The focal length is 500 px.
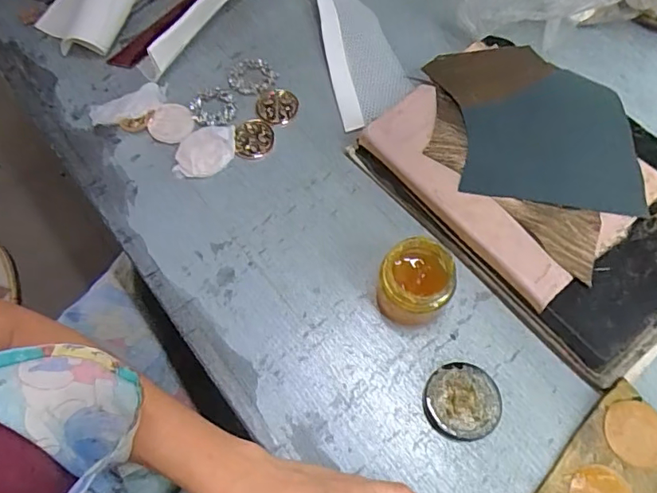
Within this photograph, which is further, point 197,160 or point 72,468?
point 197,160

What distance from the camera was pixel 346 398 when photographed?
40.4cm

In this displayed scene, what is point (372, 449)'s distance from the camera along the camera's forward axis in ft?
1.273

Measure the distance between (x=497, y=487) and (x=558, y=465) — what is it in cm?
4.9

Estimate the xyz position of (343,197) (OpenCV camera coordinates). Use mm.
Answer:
(15, -48, 487)

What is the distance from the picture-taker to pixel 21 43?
1.890ft

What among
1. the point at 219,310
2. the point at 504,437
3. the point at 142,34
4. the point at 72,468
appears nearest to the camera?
the point at 72,468

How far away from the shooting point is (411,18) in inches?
22.70

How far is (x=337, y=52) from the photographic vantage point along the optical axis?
0.531 m

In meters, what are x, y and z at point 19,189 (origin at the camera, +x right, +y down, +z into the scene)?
(-0.854, -0.159, 1.377)

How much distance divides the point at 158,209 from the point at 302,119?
17.2cm

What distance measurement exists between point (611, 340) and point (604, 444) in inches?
3.07

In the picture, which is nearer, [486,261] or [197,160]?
[486,261]

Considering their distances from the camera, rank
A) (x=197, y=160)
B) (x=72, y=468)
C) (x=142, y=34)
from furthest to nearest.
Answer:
(x=142, y=34) → (x=197, y=160) → (x=72, y=468)

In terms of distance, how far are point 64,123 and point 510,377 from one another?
1.653ft

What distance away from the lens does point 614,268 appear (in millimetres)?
403

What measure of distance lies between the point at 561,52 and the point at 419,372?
379 mm

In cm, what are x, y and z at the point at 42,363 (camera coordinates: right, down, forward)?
(-17.6, 7.2, 30.7)

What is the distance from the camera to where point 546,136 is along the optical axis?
1.414ft

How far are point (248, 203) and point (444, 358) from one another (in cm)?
22.9

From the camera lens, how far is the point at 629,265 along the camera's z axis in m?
0.404

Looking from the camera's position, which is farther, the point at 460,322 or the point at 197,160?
the point at 197,160

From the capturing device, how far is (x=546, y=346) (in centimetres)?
41.5
